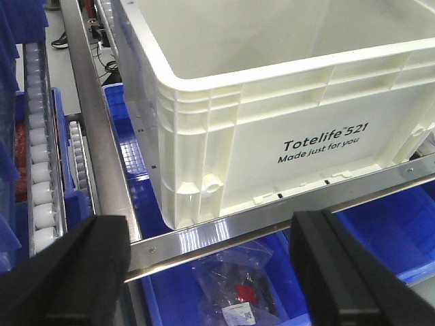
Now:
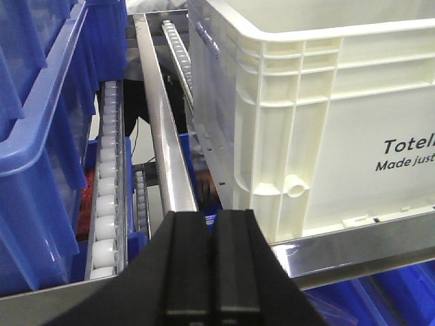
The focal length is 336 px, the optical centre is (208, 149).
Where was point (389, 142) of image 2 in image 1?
[287, 143]
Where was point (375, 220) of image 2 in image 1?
[279, 195]
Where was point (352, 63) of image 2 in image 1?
[252, 98]
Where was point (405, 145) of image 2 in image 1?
[301, 143]
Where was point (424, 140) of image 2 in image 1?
[316, 138]
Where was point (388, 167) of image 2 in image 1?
[288, 159]
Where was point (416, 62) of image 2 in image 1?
[305, 90]
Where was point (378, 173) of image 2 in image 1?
[280, 164]
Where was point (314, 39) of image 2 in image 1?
[219, 86]
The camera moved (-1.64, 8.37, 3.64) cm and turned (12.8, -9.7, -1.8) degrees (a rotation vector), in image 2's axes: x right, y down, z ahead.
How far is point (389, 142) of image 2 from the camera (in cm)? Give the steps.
In image 1: (287, 143)
Lens distortion: small
Without the rotation = (287, 143) rotated by (-12.8, 9.7, 1.8) degrees = (352, 225)
Shift in y = 225 − 142 = 83 px
Pixels from centre = 225 − 149 = 76 px
Depth = (focal length × move down − pixels from centre × move ahead) / shift = (336 × 8.37 − 76 × 3.64) / 83 = (2812.32 − 276.64) / 83 = 2535.68 / 83 = 30.6 cm
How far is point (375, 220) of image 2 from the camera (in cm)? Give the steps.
In image 1: (279, 195)
Lens distortion: small
Without the rotation = (279, 195) rotated by (-12.8, 9.7, 1.8) degrees = (345, 284)
Shift in y = 284 − 220 = 64 px
Pixels from centre = 284 − 149 = 135 px
Depth = (focal length × move down − pixels from centre × move ahead) / shift = (336 × 8.37 − 135 × 3.64) / 64 = (2812.32 − 491.4) / 64 = 2320.92 / 64 = 36.3 cm
